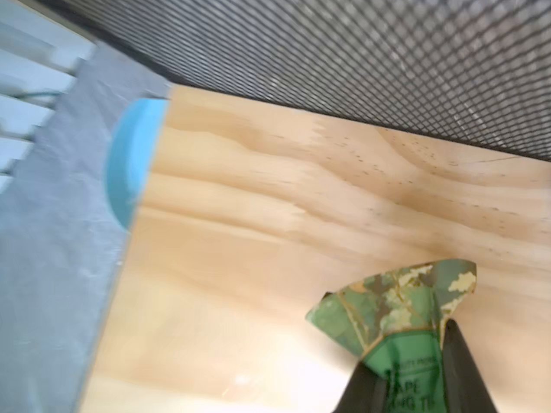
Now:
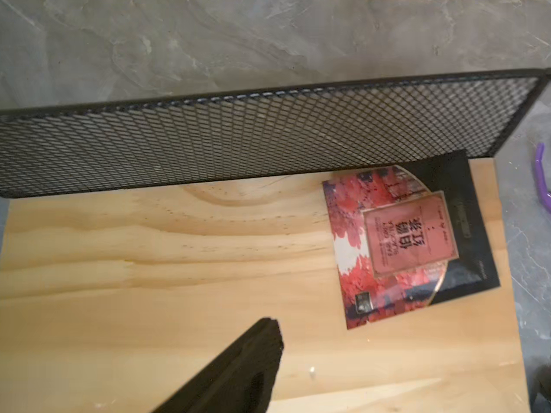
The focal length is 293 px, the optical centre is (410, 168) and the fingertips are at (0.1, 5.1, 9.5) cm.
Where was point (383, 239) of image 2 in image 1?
out of view
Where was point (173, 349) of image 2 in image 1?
[333, 344]
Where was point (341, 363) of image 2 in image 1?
out of view
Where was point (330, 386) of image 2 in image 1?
out of view
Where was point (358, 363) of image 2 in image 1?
out of view
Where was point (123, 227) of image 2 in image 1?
[298, 161]
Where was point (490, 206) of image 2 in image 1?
out of view
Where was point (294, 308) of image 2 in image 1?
[496, 338]
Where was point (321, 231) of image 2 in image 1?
[548, 246]
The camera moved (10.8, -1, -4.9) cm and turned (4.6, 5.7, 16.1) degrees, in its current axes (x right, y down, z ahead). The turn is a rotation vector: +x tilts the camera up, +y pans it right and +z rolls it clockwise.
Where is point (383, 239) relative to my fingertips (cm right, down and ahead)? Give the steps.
Match in image 1: out of view, so can't triangulate
Estimated depth ≈ 17.6 cm
Right of the camera ≈ -1.6 cm
Down from the camera ≈ 4.0 cm
Offset = (right, down, depth) - fingertips = (-1.6, 4.0, 17.6) - (0.1, 5.1, 9.5) = (-1.7, -1.1, 8.1) cm
Is that point where the fingertips would close? no
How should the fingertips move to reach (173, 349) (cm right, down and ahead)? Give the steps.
Match in image 1: (333, 344)
Lens distortion: small
Without the rotation = (333, 344) rotated by (-4.6, -5.7, -16.1) degrees = (356, 403)
Disparity in x = 356 - 173 = 183 px
Pixels from centre = 356 - 410 = -54 px
Depth = (focal length × move right - pixels from centre × move ahead) / disparity = (293 × 10.8 - (-54) × (-4.9)) / 183 = (3164.4 - 264.6) / 183 = 2899.8 / 183 = 15.8 cm
Right of the camera ≈ -12.9 cm
Down from the camera ≈ 9.2 cm
Offset = (right, down, depth) - fingertips = (-12.9, 9.2, 15.8) - (0.1, 5.1, 9.5) = (-13.0, 4.1, 6.3) cm
Is that point where the fingertips would close? no
